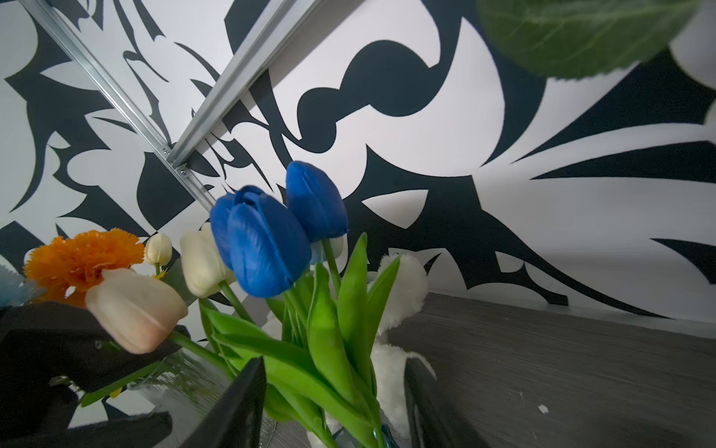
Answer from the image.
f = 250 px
Suppose the dark-blue tulip seen at column 314, row 201 is centered in the frame; which way should the camera turn to center the orange flower seen at column 65, row 263 instead, left or right? Format: JSON
=> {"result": "left"}
Someone ordered these by distance from the lens, farthest first: the orange flower seen at column 65, row 263, then the dark-blue tulip seen at column 314, row 201. Is that wrong or correct? Format: JSON
=> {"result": "correct"}
In the camera image, with column numbers increasing rightward, does the orange flower seen at column 65, row 263 have a smaller or larger column number than the gripper? Format: JSON
=> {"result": "smaller"}
Suppose a cable pulls the orange flower seen at column 65, row 263 and the blue tulip seen at column 267, row 248 toward the lens at the same speed. Does the blue tulip seen at column 267, row 248 arrive first? Format: JSON
=> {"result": "yes"}
